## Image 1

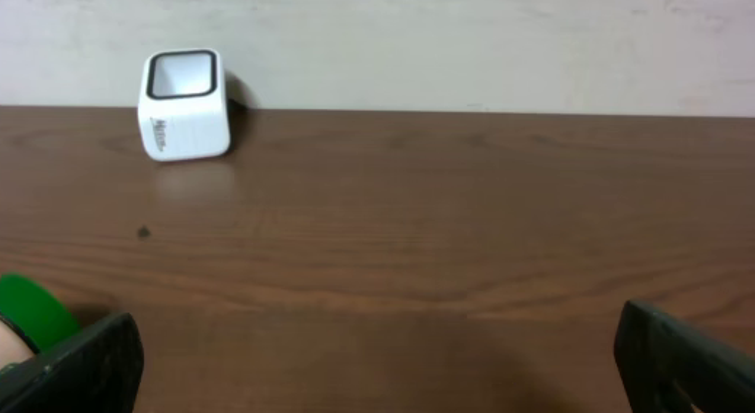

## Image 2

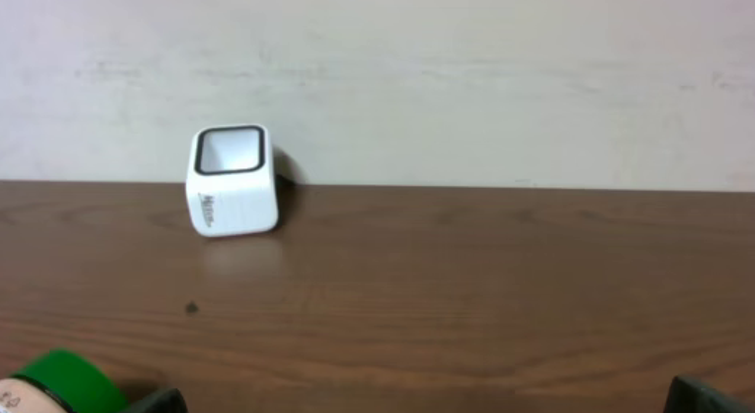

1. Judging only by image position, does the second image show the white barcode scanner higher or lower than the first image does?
lower
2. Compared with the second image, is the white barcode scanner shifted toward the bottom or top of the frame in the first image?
top
